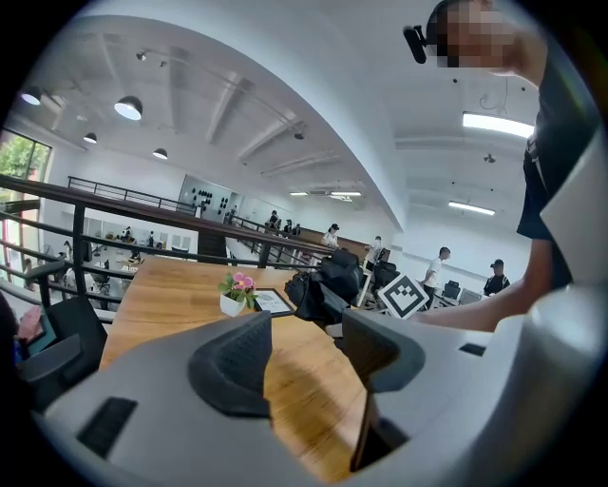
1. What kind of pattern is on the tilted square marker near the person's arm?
A black and white blocky pattern
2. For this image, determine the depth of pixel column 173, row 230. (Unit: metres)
Around 4.04m.
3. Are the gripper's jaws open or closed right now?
They are open.
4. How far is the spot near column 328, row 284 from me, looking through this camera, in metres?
Around 0.26m.
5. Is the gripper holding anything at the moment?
No, there is nothing between its jaws.
